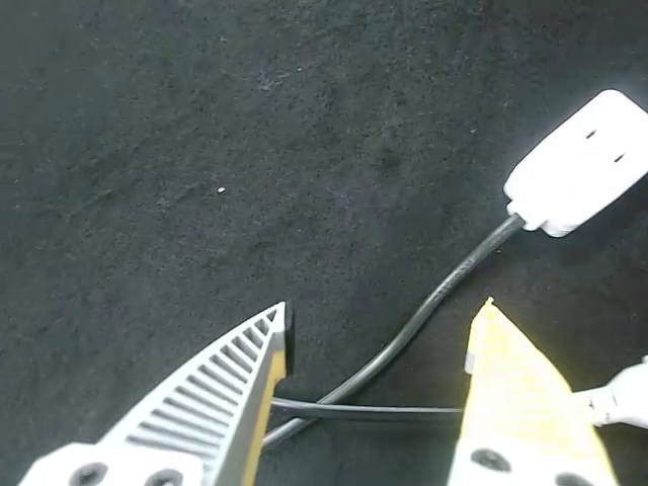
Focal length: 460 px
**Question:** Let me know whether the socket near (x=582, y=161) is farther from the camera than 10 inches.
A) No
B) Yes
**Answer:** A) No

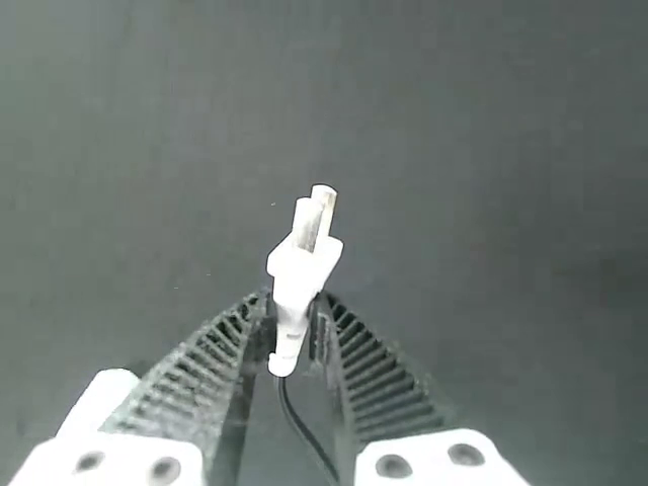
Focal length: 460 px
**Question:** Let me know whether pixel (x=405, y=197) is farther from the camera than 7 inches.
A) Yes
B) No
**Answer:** A) Yes

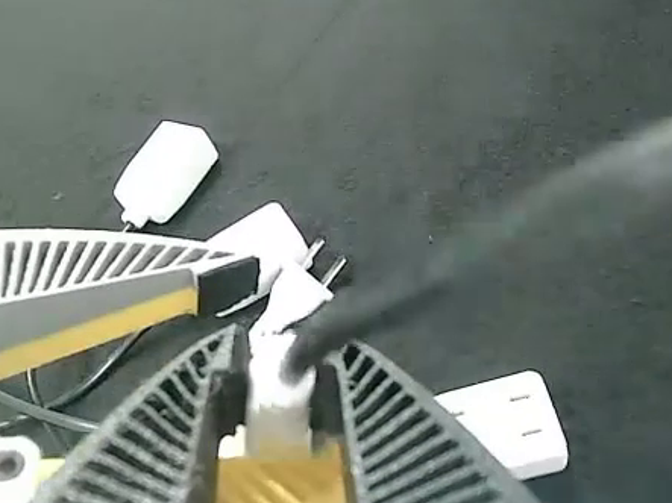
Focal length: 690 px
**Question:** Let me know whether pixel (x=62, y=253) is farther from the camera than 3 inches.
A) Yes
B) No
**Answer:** A) Yes

